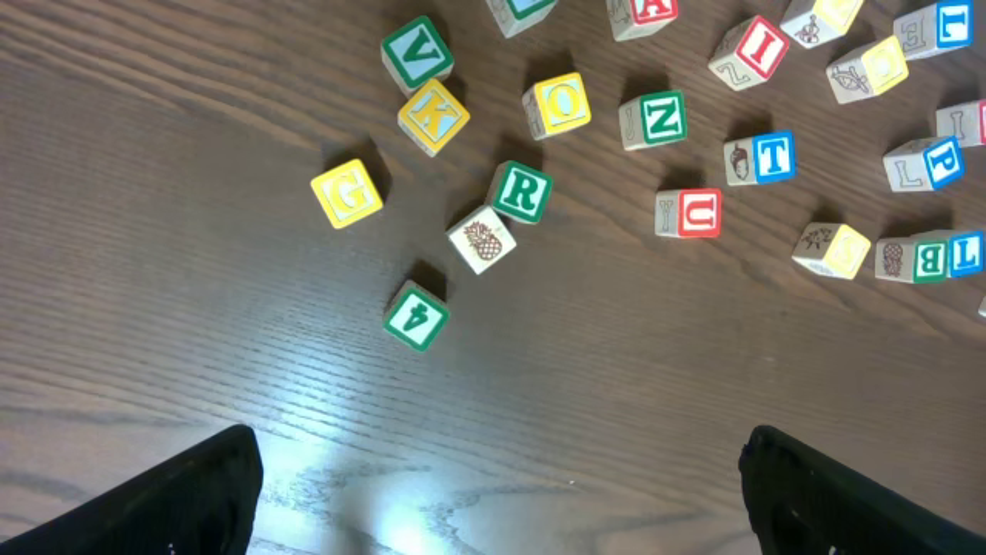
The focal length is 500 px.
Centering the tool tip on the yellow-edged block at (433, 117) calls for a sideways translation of 3.5 centimetres left.
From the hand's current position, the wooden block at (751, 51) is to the right.
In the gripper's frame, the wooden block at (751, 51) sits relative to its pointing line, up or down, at 6.3 centimetres up.
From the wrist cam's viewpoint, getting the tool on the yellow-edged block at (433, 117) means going up.
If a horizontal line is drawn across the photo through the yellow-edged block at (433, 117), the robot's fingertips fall below it.
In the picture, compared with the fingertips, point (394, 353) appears higher.
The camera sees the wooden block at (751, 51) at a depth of 31.2 centimetres.
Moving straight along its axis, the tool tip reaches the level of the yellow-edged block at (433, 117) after 22.1 centimetres.
